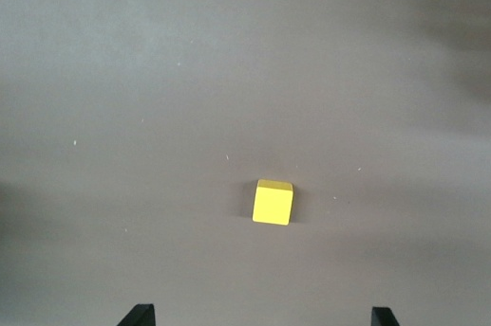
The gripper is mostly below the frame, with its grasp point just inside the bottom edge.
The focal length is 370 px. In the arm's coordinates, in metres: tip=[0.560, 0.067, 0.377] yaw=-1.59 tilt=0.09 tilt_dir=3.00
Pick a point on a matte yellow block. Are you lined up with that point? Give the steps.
Matte yellow block: pixel (274, 194)
Spot straight below the gripper: (283, 170)
Error right in the image ≈ -0.011 m
Error up in the image ≈ -0.025 m
Image right, in the arm's axes = (cos(yaw), sin(yaw)) = (cos(-1.59), sin(-1.59)) = (-0.019, -1.000)
Image up, in the arm's axes = (-sin(yaw), cos(yaw)) = (1.000, -0.019)
Move = error right * image right + error up * image up = -0.011 * (-0.019, -1.000) + (-0.025) * (1.000, -0.019) = (-0.025, 0.011) m
New position = tip + move = (0.560, 0.067) + (-0.025, 0.011) = (0.535, 0.078) m
Length of the move = sqrt((-0.025)^2 + 0.011^2) = 0.027 m
Lined up (within 0.02 m)? 0.027 >= 0.02, so no
